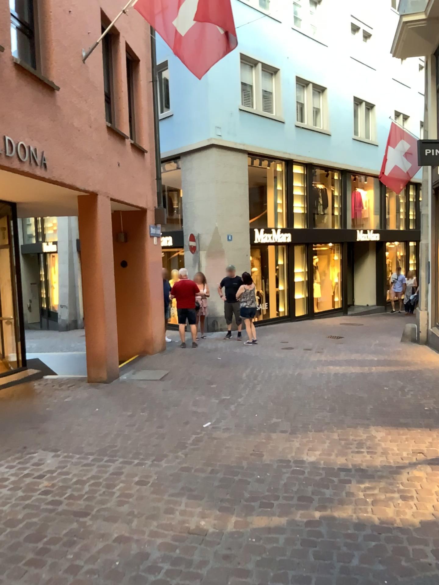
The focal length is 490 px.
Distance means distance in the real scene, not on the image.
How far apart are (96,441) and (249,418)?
1.53 meters

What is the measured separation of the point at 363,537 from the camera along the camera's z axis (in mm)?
2502

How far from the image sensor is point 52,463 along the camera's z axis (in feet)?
11.5

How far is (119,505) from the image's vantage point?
2883mm

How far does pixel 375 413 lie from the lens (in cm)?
484

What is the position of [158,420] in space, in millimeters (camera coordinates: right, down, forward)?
(-592, 1309, 4758)

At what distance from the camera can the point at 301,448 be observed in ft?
12.9

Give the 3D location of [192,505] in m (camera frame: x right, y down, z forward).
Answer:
(-0.16, 1.30, 2.91)

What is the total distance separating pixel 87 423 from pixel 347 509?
105 inches

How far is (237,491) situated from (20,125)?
3791 millimetres

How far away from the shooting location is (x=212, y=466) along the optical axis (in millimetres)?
3562

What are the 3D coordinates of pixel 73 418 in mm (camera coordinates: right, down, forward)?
(-1407, 1280, 4730)

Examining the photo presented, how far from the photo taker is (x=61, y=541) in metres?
2.45

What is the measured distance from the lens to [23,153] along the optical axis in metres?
4.66

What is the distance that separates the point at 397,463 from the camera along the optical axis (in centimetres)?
352
